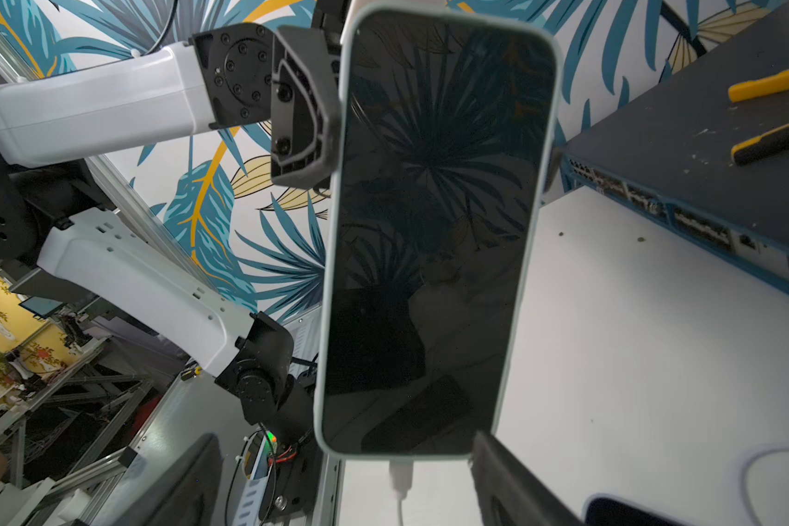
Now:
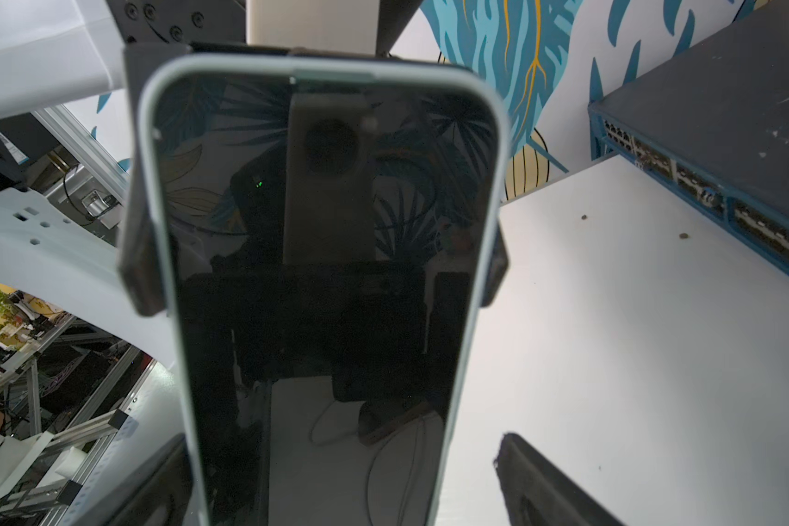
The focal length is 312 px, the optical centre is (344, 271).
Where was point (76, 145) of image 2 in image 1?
[116, 193]
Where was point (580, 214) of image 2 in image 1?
[557, 232]
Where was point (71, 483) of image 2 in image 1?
[77, 523]
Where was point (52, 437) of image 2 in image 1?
[53, 484]
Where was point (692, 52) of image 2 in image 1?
[632, 105]
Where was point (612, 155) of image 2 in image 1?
[579, 186]
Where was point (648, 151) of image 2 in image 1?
[605, 178]
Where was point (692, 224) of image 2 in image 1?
[646, 230]
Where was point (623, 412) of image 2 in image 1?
[605, 375]
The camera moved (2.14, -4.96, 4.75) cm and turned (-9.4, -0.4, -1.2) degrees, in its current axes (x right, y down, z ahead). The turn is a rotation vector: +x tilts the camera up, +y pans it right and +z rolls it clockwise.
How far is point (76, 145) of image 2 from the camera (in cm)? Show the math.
In image 1: (116, 193)
Lens distortion: small, but non-square pixels can throw off triangulation
Depth ≈ 54.3 cm
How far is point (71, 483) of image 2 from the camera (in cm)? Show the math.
In image 1: (77, 523)
Lens distortion: small, but non-square pixels can throw off triangulation
Depth ≈ 54.9 cm
